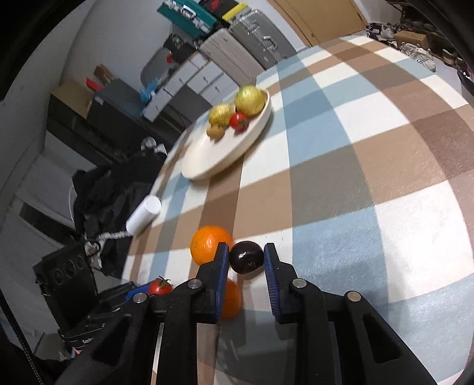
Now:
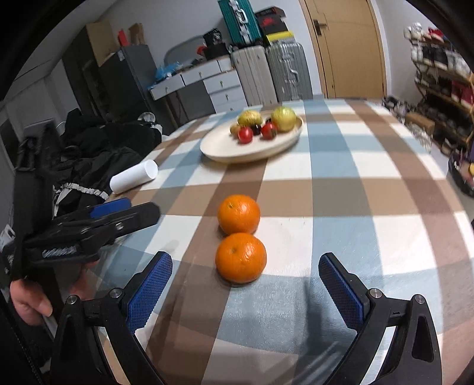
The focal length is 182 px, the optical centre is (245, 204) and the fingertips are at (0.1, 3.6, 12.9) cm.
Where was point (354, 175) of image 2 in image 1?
[344, 144]
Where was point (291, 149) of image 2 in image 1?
[267, 133]
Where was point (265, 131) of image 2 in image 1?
[233, 124]
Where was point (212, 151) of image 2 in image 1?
[189, 173]
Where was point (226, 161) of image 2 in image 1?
[205, 177]
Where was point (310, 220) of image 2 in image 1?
[289, 232]
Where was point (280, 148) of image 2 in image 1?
[253, 138]
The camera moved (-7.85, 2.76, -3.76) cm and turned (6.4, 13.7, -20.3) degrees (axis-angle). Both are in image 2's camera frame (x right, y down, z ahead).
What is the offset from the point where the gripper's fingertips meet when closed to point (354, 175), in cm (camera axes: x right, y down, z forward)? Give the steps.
Same point in image 1: (344, 144)
Lens distortion: too large to triangulate
Depth by eye ≈ 20.9 cm
Right of the camera ≈ 14.5 cm
Down from the camera ≈ -3.9 cm
From the fingertips = (right, down, depth) − fingertips = (14.5, -3.9, 20.9) − (0.1, 3.6, 12.9) = (14.4, -7.5, 8.0) cm
Between the fingers? no
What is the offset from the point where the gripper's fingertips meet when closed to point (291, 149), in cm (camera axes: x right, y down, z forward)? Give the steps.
Same point in image 1: (267, 133)
Lens distortion: small
Corrected for the turn = (267, 133) rotated by (-6.4, -13.7, 20.3) degrees = (243, 160)
Parallax in x = 243 − 291 = -48 px
Pixels from centre = 243 − 245 = -2 px
Depth = (focal length × move right − pixels from centre × move ahead) / parallax = (182 × (-7.85) − (-2) × (-3.76)) / (-48) = (-1428.7 − 7.52) / (-48) = -1436.22 / (-48) = 29.9 cm
Right of the camera ≈ 8.1 cm
Down from the camera ≈ -9.6 cm
From the fingertips = (right, down, depth) − fingertips = (8.1, -9.6, 29.9) − (0.1, 3.6, 12.9) = (8.0, -13.2, 17.0) cm
Between the fingers? no
